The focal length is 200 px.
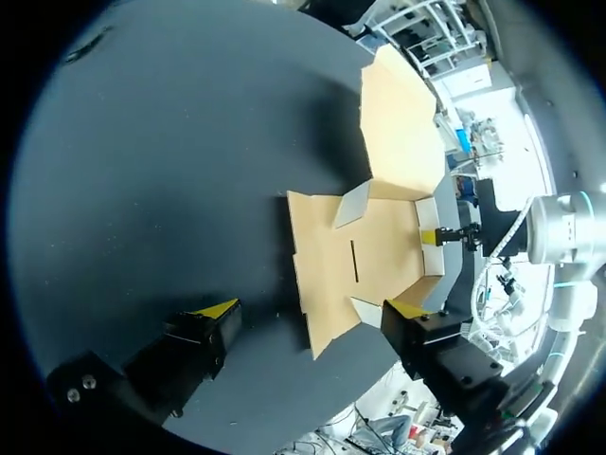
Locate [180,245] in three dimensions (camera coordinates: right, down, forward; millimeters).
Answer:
(-87, 7, 111)

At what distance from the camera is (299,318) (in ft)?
0.527

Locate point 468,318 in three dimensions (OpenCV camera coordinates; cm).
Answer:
(98.1, 52.5, 88.8)

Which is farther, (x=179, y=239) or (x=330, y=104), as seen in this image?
(x=330, y=104)

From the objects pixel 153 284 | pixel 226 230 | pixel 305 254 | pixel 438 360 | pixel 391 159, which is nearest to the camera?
pixel 438 360

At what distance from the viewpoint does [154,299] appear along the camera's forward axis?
9.5cm

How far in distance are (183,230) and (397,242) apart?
0.261 metres

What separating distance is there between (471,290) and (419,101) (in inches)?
46.08

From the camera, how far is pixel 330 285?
0.600 ft

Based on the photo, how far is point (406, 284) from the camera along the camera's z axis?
0.278 meters

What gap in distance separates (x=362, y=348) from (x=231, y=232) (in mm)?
194

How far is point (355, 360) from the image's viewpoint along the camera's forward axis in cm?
19.8

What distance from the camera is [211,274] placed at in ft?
0.401

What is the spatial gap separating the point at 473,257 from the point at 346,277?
1125 millimetres

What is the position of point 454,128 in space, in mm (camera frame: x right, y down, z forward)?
(1211, -908, 1204)

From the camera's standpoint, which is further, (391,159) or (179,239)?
(391,159)

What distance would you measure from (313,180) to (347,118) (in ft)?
0.401

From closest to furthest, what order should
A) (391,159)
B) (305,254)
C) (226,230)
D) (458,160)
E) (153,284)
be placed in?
(153,284) → (226,230) → (305,254) → (391,159) → (458,160)

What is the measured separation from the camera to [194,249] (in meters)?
0.117

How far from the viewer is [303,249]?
6.39 inches

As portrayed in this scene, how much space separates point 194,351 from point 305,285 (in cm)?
11.0

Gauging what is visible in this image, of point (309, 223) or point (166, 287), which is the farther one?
point (309, 223)

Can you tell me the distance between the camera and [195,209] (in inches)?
4.72
